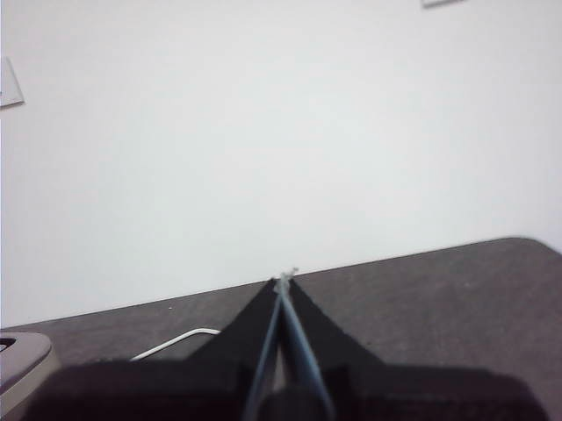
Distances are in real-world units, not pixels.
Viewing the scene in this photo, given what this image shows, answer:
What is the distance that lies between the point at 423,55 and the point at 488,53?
0.12 metres

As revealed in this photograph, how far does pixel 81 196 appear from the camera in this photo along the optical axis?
2.705 feet

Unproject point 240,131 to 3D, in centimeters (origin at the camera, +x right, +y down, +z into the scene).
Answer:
(-9.5, -15.6, 78.6)

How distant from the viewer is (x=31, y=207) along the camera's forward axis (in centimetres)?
83.2

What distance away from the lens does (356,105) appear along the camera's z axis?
770mm

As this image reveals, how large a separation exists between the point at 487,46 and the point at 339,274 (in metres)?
0.52

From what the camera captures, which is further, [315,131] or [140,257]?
[140,257]

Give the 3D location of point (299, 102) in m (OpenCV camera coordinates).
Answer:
(0.021, -0.209, 0.771)

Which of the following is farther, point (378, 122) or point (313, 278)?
point (313, 278)

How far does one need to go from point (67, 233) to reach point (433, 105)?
79.4cm

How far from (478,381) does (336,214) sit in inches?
30.43

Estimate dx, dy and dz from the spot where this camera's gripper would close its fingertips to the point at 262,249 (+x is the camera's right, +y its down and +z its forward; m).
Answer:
(-0.053, 0.061, 0.713)

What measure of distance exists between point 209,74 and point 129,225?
0.35 m

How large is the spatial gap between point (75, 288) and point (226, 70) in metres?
0.57

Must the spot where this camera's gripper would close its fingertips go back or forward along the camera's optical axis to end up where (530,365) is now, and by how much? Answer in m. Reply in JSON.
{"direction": "forward", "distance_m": 0.338}

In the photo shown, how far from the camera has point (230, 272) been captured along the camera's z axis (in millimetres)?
859

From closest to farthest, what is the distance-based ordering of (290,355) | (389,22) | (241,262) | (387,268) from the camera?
(290,355), (389,22), (387,268), (241,262)

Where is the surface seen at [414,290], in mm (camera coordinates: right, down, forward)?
(222, 143, 695)

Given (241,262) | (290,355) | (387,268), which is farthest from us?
(241,262)

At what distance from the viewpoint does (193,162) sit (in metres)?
0.80

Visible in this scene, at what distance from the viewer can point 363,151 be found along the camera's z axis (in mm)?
793

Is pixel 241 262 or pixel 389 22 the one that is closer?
pixel 389 22

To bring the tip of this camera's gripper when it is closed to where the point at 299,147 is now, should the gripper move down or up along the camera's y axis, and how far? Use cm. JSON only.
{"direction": "up", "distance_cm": 15.0}

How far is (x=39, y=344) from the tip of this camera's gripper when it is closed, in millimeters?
362

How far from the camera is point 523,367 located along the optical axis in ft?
1.54

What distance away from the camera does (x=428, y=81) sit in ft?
2.48

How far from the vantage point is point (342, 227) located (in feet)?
2.73
